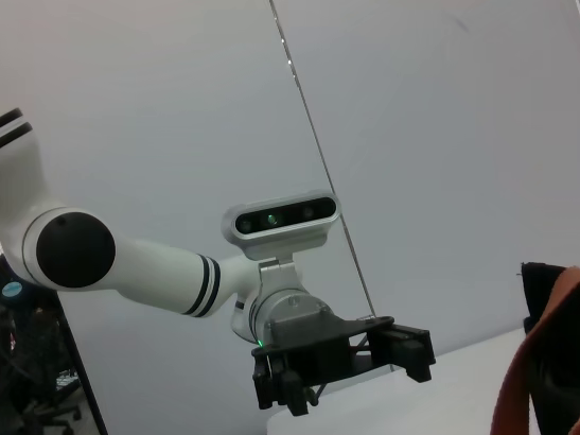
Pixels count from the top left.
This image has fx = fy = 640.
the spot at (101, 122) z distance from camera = 86 cm.
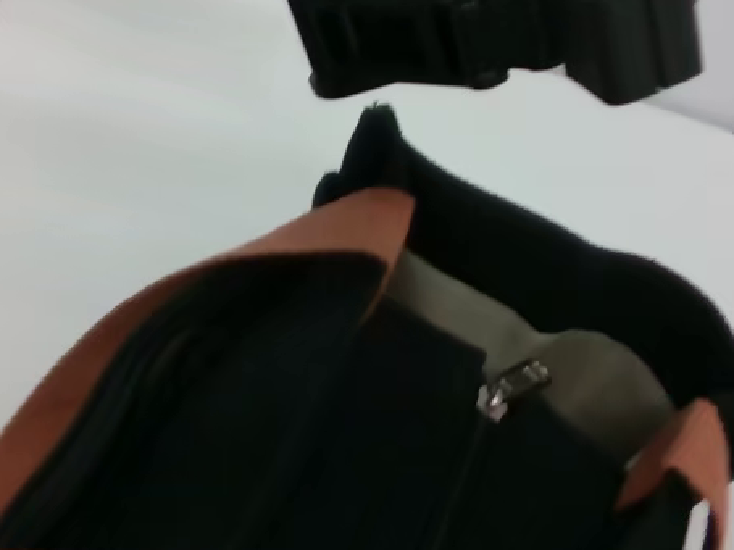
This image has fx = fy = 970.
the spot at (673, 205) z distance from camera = 73 cm.
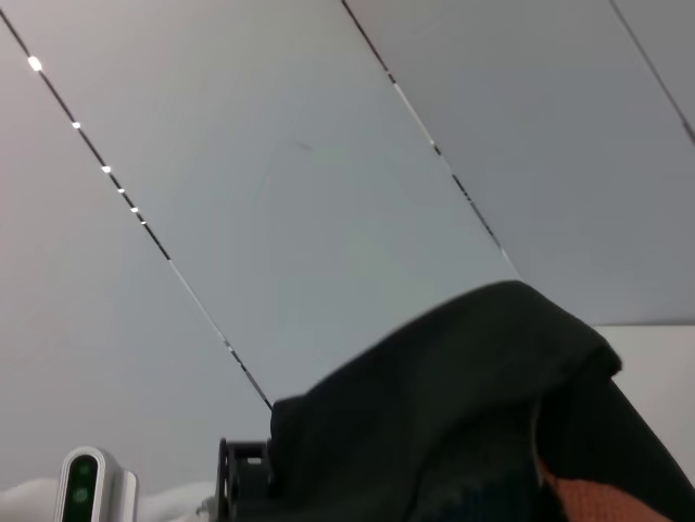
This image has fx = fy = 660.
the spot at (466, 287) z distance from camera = 95 cm.
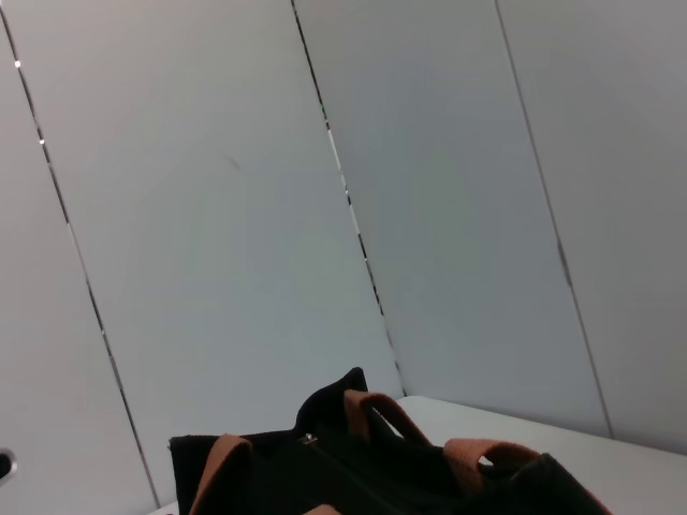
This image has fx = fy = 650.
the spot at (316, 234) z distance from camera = 100 cm.
